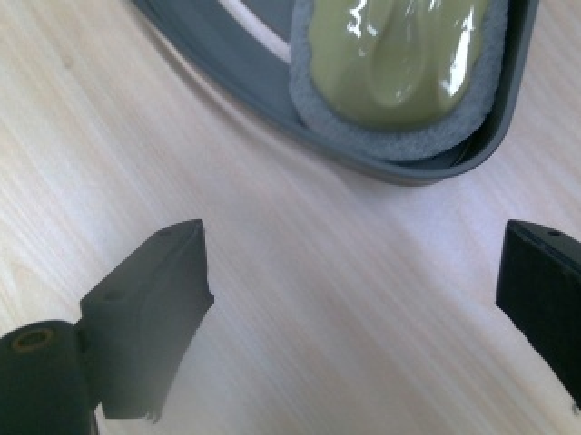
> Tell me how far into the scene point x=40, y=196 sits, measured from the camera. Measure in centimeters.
19.3
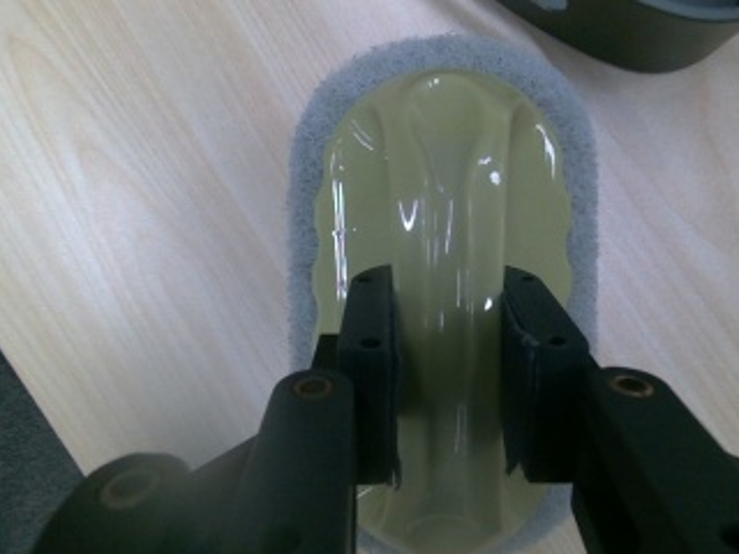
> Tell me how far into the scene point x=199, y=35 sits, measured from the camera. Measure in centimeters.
16.9
